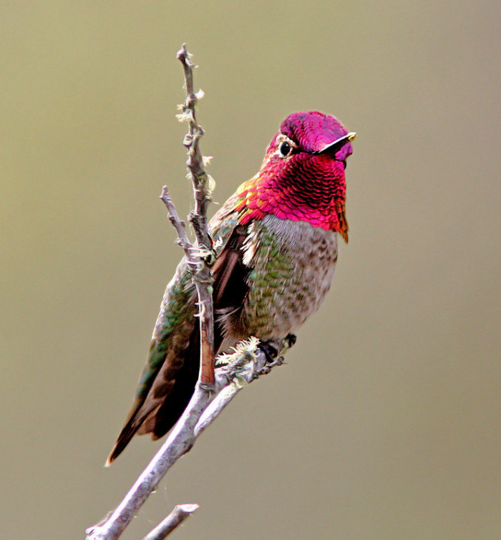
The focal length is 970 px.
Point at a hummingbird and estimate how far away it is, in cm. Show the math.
Pixel: (253, 266)
Endpoints: (109, 463), (344, 128)
Size in the image = sqrt((344 - 109)^2 + (463 - 128)^2) = 409 px
Real size ≈ 9.5 cm
Depth = focal length * real size / size in the image = 970 * 9.5 / 409 = 22.5 cm
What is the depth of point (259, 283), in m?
0.226
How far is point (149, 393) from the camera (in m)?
0.232
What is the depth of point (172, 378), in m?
0.233
